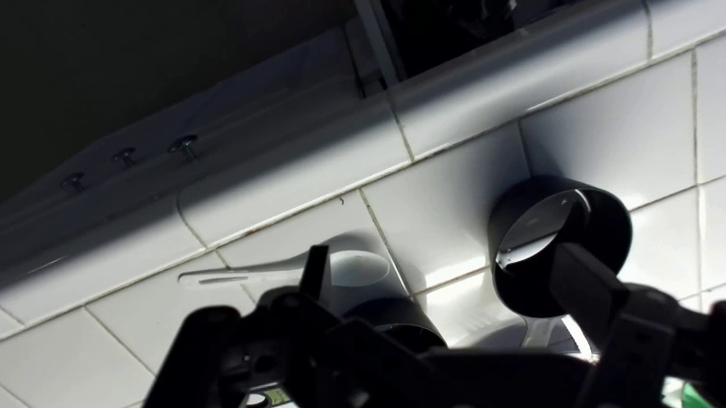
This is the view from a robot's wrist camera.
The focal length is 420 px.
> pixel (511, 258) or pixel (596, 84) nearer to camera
pixel (596, 84)
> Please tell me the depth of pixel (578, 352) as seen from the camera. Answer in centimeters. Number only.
34
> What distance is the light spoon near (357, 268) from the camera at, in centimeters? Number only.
30
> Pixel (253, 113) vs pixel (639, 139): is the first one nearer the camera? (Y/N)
N
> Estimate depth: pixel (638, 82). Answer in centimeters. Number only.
26
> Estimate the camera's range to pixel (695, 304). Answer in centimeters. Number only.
36
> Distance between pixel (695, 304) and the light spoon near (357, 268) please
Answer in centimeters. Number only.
30
